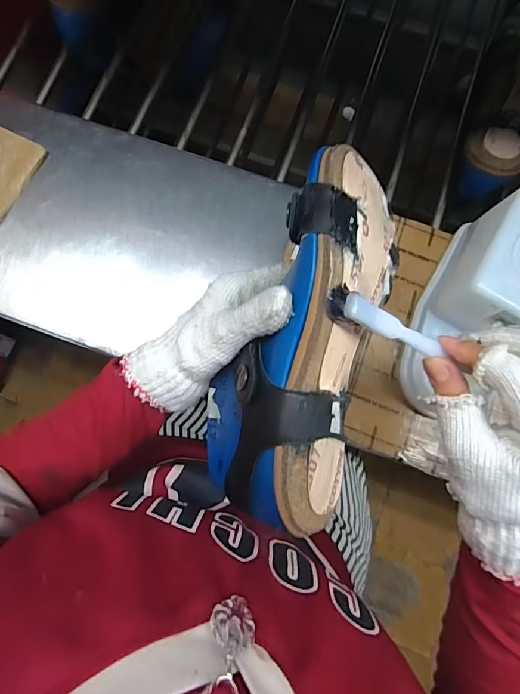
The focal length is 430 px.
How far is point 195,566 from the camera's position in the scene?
22.9cm

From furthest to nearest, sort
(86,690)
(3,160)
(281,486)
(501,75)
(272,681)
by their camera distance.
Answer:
1. (501,75)
2. (3,160)
3. (281,486)
4. (272,681)
5. (86,690)

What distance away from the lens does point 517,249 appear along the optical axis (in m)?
0.340

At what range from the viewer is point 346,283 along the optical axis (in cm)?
24.1

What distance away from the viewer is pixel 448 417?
0.851 ft

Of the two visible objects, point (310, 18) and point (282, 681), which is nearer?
point (282, 681)

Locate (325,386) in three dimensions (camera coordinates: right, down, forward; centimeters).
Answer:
(3.7, 2.1, 25.1)

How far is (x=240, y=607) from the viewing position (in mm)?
207

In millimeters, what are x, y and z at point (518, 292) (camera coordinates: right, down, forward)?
(196, -44, 336)

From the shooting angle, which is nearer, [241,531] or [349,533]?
[241,531]

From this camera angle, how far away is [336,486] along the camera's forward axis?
0.875ft

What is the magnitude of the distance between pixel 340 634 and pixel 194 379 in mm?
163

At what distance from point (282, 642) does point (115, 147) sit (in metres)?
0.460

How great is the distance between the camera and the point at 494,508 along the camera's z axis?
10.12 inches

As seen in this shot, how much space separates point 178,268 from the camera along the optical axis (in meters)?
0.431

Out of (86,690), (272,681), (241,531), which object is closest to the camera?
(86,690)

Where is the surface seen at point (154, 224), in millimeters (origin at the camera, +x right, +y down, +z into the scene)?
(-113, -131, 434)

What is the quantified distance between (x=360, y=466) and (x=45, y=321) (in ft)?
1.339

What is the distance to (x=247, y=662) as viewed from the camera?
7.44 inches

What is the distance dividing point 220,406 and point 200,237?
0.205 metres

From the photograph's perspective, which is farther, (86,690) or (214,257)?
(214,257)

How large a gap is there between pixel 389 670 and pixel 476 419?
0.136 metres

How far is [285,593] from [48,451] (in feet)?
0.634
